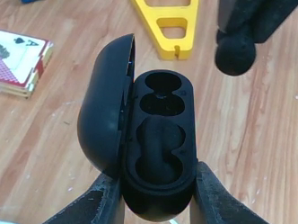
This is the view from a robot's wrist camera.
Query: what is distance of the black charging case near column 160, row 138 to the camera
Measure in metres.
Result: Its depth is about 0.124 metres.
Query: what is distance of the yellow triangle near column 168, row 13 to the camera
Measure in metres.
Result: Its depth is about 0.462 metres.
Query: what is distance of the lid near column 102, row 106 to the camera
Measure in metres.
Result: Its depth is about 0.115 metres.
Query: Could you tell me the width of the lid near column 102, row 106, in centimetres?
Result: The lid near column 102, row 106: about 1.3 centimetres.
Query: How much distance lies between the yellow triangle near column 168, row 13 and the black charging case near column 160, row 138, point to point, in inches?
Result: Just about 14.3 inches.
